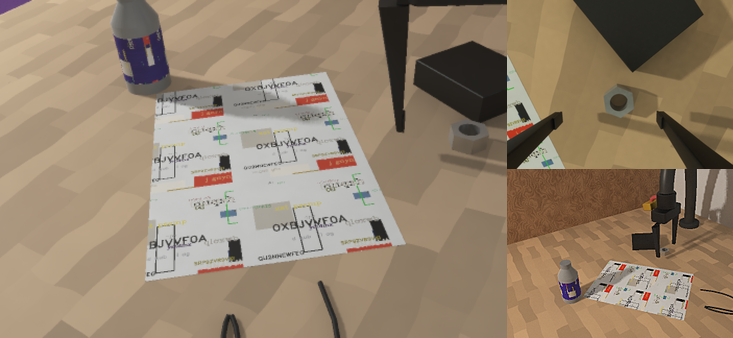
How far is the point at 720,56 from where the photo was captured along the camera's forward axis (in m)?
0.169

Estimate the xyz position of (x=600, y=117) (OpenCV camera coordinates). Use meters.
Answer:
(-0.024, 0.042, 0.180)

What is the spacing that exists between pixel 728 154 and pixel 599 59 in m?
0.215

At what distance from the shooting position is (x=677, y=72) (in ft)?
0.563

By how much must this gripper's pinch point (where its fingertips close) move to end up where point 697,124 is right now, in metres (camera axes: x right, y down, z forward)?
(0.112, 0.018, 0.031)

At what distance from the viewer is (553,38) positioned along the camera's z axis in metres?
0.160

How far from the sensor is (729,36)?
16.5cm

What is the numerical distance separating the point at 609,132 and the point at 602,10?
0.139 metres

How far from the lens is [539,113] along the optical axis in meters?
0.177

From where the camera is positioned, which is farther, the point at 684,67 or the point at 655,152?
the point at 655,152

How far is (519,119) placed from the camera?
178 millimetres

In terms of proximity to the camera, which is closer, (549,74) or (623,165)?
(549,74)

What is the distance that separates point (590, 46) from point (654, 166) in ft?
0.588

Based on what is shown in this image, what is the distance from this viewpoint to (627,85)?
173mm

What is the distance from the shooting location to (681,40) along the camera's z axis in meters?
0.164

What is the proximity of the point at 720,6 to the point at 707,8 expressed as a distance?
0.014m

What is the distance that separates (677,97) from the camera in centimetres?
17.8

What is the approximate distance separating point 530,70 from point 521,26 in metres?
0.049

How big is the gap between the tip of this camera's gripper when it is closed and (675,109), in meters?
0.086

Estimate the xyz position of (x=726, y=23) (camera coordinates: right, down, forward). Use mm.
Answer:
(120, -69, 162)

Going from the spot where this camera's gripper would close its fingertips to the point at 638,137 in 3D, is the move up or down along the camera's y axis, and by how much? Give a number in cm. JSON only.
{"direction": "down", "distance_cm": 3.5}

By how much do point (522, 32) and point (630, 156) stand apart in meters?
0.200

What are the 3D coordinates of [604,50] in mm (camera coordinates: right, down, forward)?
(-18, -39, 164)

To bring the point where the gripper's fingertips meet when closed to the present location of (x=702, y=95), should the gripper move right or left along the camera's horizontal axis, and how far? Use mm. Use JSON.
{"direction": "right", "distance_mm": 114}
